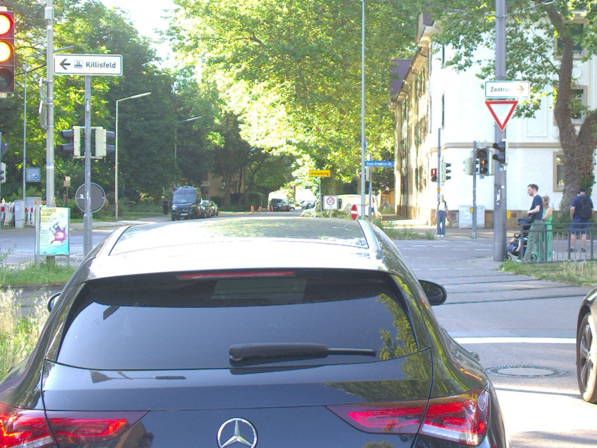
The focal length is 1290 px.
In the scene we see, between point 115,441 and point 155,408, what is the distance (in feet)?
0.48

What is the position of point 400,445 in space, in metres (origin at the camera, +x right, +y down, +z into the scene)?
(0.29, 0.63, 3.67)

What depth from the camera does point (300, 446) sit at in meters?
3.60

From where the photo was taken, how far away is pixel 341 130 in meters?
64.5

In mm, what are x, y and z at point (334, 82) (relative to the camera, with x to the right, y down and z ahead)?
(1770, -6978, 63990)

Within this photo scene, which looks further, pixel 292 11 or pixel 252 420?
pixel 292 11

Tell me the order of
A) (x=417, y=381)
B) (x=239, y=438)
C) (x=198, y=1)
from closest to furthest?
(x=239, y=438), (x=417, y=381), (x=198, y=1)

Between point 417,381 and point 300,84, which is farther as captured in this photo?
point 300,84

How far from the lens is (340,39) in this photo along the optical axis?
6252 cm

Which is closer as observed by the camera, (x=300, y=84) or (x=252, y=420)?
(x=252, y=420)

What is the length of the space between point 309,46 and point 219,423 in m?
60.0

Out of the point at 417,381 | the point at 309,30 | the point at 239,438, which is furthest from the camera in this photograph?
the point at 309,30

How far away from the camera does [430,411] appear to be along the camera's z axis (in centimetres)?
373

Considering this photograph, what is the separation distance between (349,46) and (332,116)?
3940 mm

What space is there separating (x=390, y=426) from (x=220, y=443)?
0.50m

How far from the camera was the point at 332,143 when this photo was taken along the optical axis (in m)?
62.9

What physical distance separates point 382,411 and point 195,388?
0.56m

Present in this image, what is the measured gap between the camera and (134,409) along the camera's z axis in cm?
364

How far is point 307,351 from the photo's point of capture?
392 centimetres

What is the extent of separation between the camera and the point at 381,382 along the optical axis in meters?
3.75

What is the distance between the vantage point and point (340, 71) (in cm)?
6243

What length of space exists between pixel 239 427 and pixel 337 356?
413mm

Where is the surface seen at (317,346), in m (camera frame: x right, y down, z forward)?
(0.06, 0.37, 3.95)
